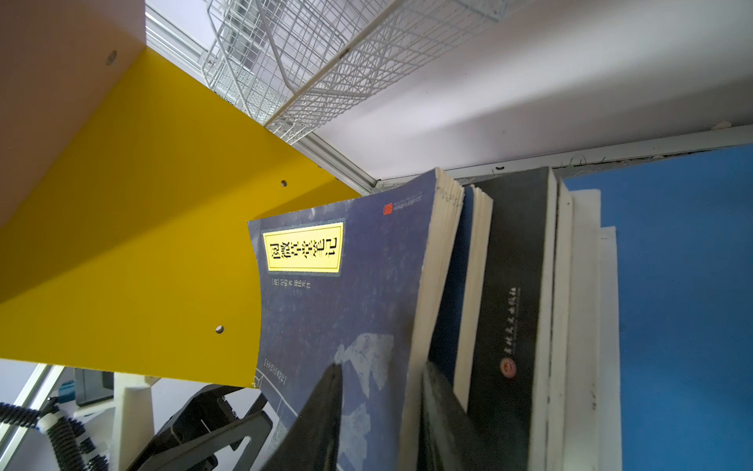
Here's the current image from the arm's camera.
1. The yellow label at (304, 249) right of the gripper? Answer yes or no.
No.
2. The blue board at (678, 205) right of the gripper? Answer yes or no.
Yes.
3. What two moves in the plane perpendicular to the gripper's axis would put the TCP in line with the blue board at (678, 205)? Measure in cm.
Move the gripper 16.0 cm to the right and 3.4 cm up.
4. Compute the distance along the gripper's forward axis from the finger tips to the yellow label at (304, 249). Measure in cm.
Something like 9.5 cm.
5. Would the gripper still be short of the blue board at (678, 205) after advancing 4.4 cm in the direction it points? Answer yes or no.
Yes.
